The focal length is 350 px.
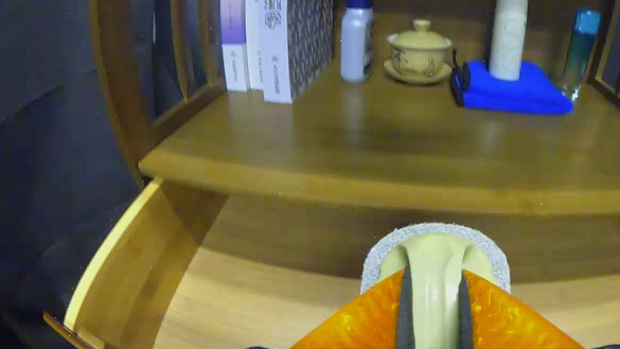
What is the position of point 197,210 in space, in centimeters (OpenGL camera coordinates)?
(-12.1, -4.5, -35.3)

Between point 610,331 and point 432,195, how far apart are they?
22.8 centimetres

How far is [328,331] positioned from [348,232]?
10.08 inches

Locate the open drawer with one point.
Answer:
(150, 262)

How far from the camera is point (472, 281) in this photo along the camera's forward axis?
0.126 metres

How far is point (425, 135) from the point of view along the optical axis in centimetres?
30.1

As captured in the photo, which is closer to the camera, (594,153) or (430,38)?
(594,153)

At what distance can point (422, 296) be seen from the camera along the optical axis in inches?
4.99

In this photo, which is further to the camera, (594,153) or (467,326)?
(594,153)

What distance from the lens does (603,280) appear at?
24.0 cm

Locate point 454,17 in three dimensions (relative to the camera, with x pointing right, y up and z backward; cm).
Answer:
(19.9, 26.4, -42.5)

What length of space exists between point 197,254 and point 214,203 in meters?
0.070

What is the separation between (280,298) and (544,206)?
0.240m

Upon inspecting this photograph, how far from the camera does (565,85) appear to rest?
357 mm

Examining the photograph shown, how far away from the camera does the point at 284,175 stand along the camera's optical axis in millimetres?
269

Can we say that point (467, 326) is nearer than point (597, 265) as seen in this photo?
Yes

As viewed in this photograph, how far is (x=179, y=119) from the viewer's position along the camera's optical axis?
34.2 centimetres

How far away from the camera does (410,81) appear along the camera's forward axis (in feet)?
1.295

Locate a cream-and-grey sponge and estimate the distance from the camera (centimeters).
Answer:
(435,251), 14.7 centimeters
